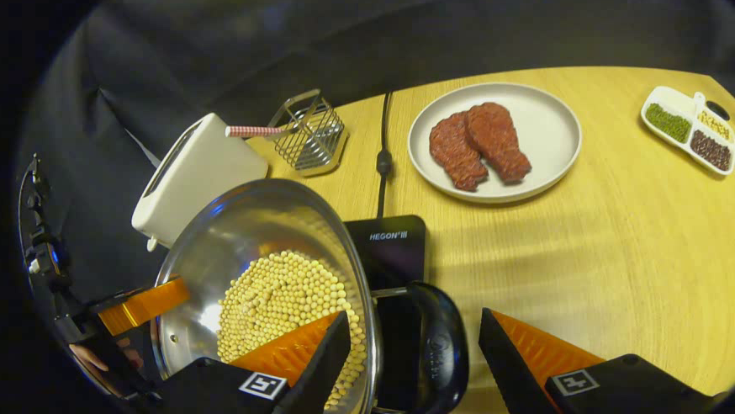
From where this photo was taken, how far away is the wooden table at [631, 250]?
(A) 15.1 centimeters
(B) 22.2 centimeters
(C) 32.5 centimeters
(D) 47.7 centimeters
(A)
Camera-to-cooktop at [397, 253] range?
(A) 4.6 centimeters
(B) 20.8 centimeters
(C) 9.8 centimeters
(B)
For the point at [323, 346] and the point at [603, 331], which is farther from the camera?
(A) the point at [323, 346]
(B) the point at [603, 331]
(B)
